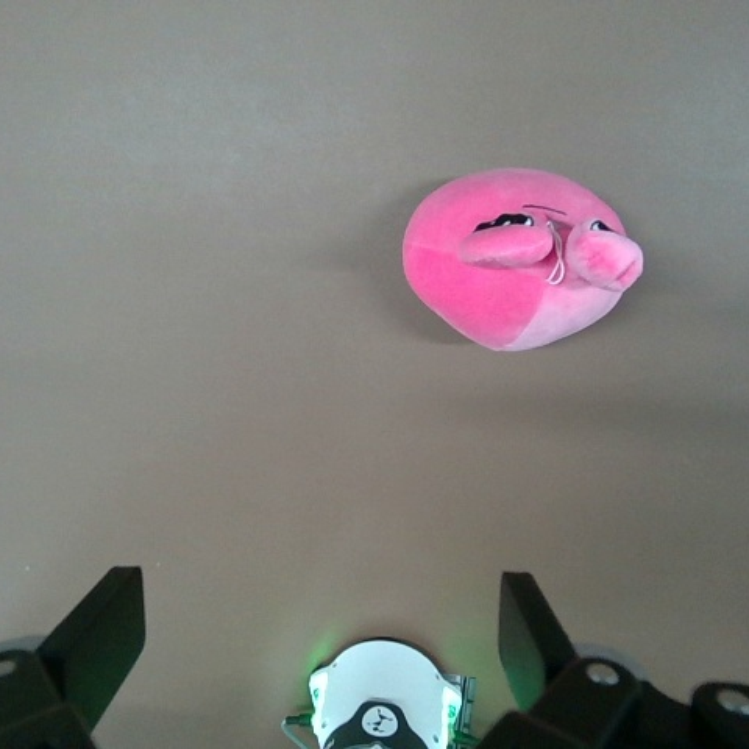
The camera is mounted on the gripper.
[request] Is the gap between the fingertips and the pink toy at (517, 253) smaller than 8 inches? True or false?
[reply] false
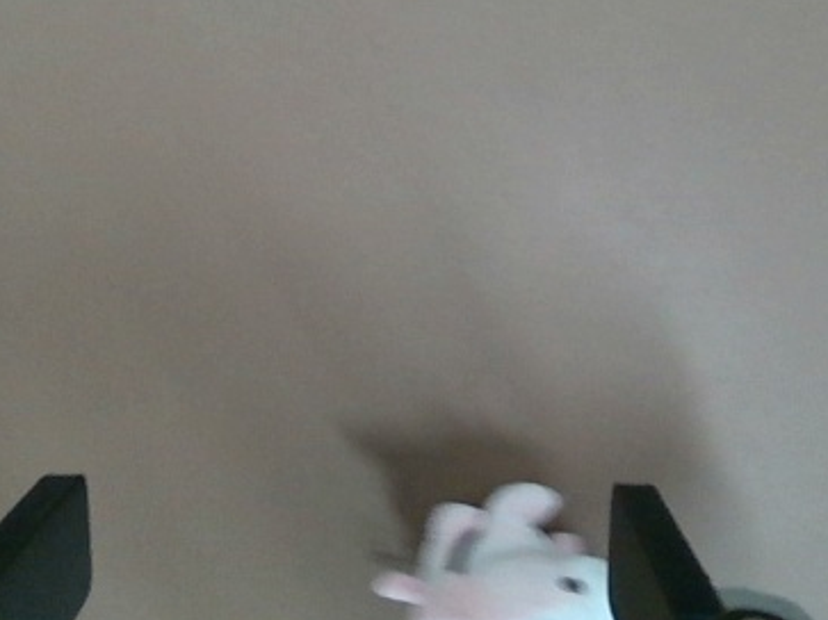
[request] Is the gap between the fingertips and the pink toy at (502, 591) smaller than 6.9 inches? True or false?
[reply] false
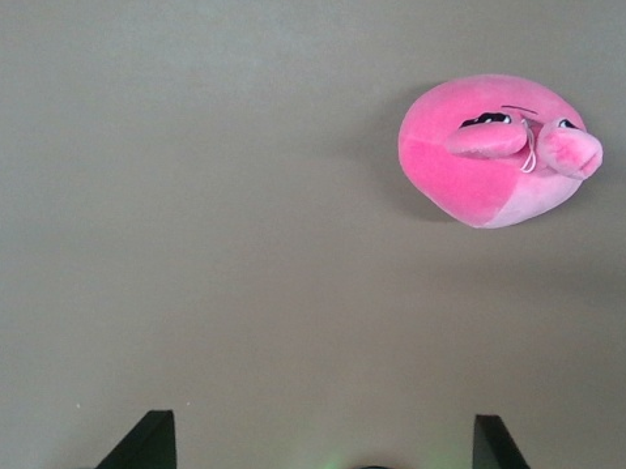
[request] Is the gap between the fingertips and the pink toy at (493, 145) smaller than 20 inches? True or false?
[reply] true
